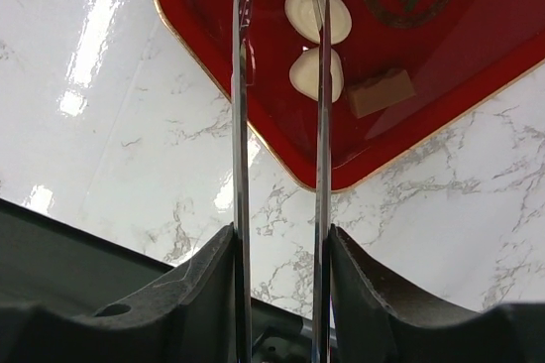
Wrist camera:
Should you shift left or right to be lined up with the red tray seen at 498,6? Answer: Right, as far as I can tell.
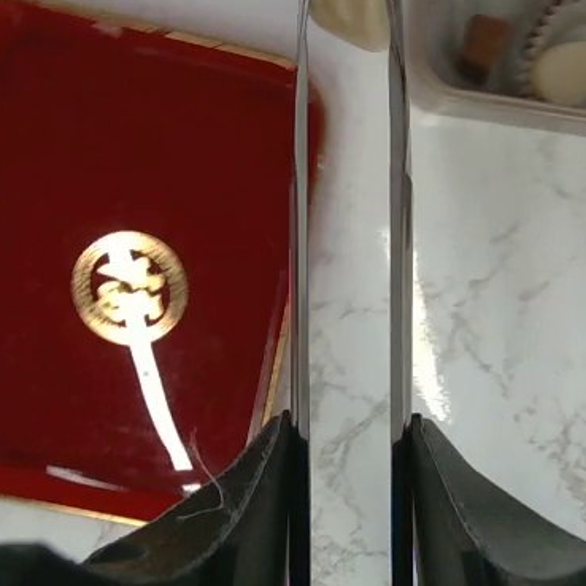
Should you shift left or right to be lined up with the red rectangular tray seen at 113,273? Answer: Left, as far as I can tell.
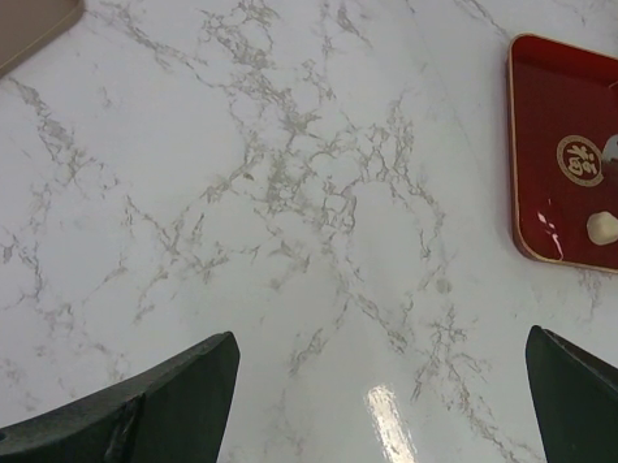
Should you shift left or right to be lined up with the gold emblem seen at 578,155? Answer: Right, as far as I can tell.
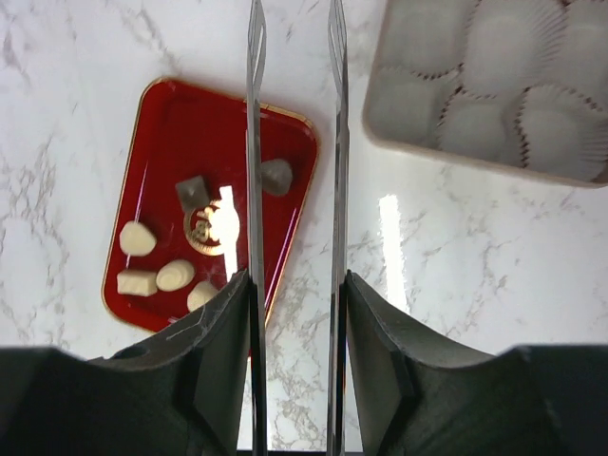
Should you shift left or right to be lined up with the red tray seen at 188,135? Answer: Left, as far as I can tell.
